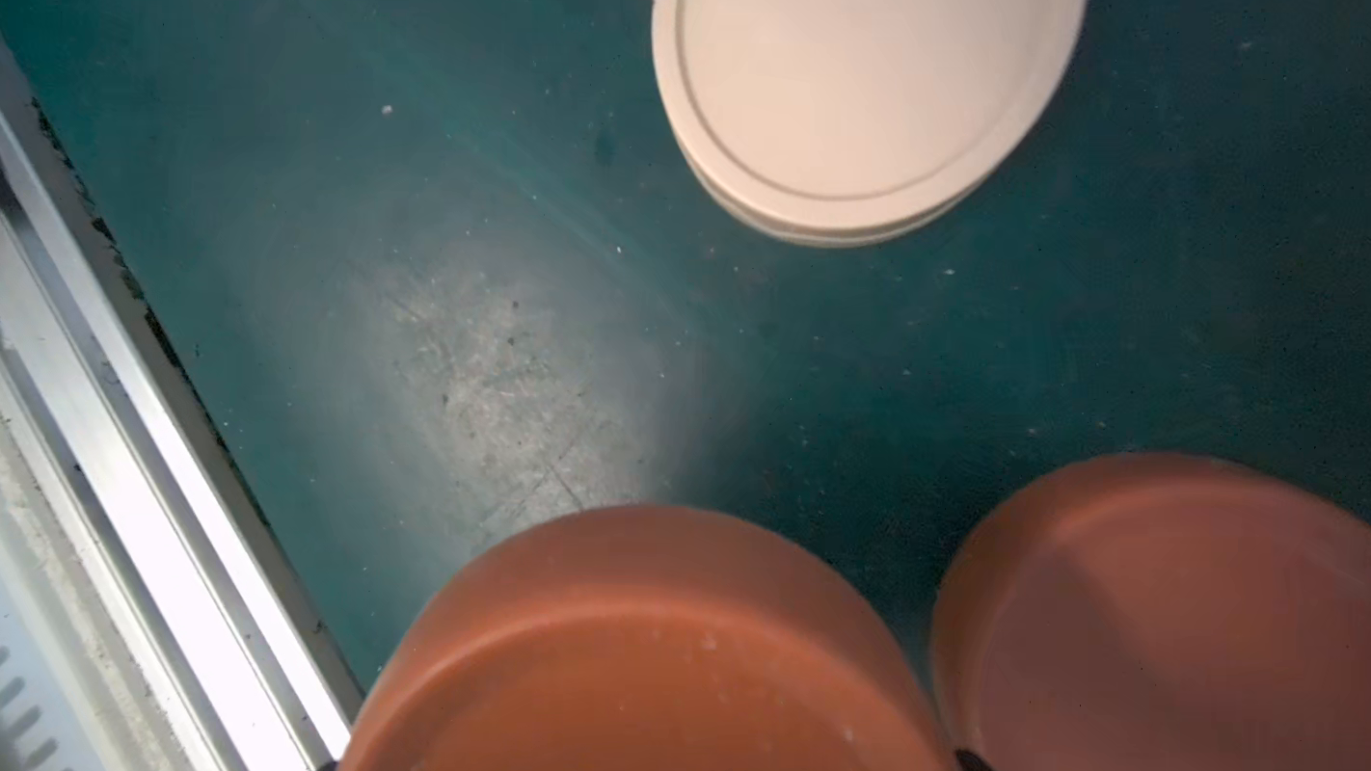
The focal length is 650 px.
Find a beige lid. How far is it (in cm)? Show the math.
Location: (866, 23)
Endpoints: (656, 65), (1065, 65)
Size in pixels = 1065 - 656 = 409 px
Actual size ≈ 7.6 cm
Distance from the camera = focal length · actual size / size in pixels = 650 · 7.6 / 409 = 12.1 cm
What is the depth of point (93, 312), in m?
0.200
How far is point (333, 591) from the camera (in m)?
0.187
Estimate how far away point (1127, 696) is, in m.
0.125
